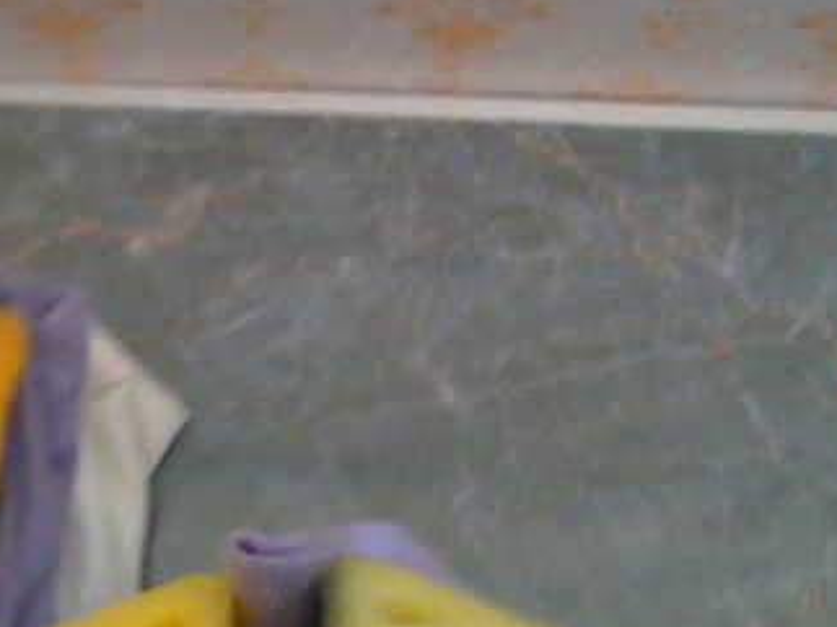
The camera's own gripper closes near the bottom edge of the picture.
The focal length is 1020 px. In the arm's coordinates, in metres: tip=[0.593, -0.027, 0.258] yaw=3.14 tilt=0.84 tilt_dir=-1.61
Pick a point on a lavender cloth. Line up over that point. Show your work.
Lavender cloth: at (42, 428)
Spot straight below the gripper: (288, 615)
Error right in the picture ≈ -0.062 m
Error up in the picture ≈ 0.056 m
Picture right, in the arm's axes = (cos(yaw), sin(yaw)) = (cos(3.14), sin(3.14)) = (-1.000, 0.002)
Picture up, in the arm's axes = (-sin(yaw), cos(yaw)) = (-0.002, -1.000)
Move = error right × picture right + error up × picture up = -0.062 × (-1.000, 0.002) + 0.056 × (-0.002, -1.000) = (0.062, -0.056) m
Target = tip + move = (0.593, -0.027) + (0.062, -0.056) = (0.655, -0.083) m
Length of the move = √(0.062² + (-0.056)²) = 0.084 m
Lined up before moving (within 0.02 m)? 0.084 ≥ 0.02, so no
